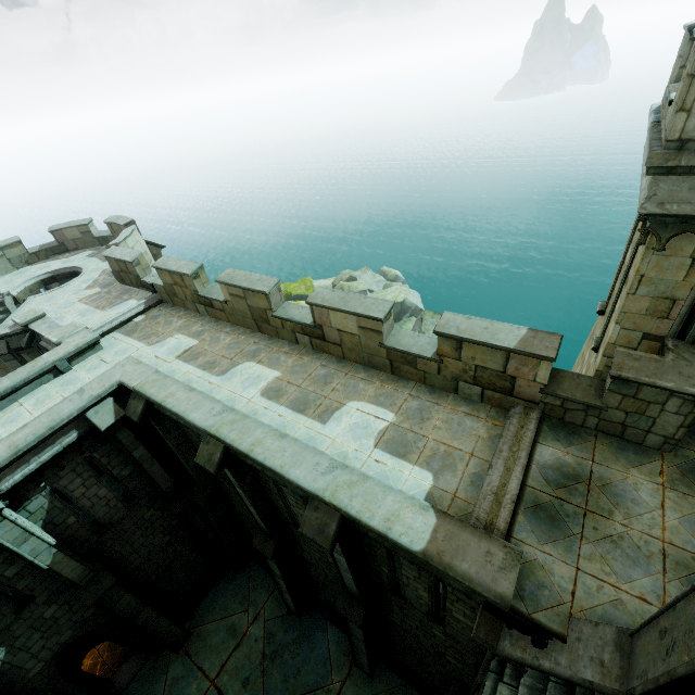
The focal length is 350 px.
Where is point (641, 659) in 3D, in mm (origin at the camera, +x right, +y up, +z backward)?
(3089, -3283, -3654)

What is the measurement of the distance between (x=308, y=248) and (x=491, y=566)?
3001 inches

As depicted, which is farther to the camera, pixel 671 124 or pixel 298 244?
pixel 298 244

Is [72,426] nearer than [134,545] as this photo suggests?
Yes

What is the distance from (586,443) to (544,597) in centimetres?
300

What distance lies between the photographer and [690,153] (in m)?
4.51

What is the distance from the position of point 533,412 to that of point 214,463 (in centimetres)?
698

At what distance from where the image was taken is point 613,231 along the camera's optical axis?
192 feet

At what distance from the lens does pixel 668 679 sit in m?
3.07

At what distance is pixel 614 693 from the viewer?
3.81 meters

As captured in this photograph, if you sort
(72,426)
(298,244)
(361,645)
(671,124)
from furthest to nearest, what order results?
(298,244), (361,645), (72,426), (671,124)

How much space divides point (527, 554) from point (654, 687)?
2.07 meters

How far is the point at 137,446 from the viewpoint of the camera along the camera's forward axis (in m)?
10.6

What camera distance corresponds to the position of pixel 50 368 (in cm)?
1118

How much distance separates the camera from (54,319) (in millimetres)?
13703

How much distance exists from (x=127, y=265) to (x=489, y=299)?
47085 millimetres

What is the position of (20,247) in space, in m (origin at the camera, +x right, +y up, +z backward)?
(-18.40, 5.65, -19.53)

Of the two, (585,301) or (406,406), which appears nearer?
(406,406)

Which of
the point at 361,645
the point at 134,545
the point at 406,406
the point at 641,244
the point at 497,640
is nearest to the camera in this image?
the point at 497,640

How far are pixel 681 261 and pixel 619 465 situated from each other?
11.7 feet

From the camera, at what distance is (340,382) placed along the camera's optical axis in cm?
923

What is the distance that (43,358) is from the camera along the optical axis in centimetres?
1130

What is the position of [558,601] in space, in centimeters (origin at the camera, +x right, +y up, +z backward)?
(295, -354, -485)
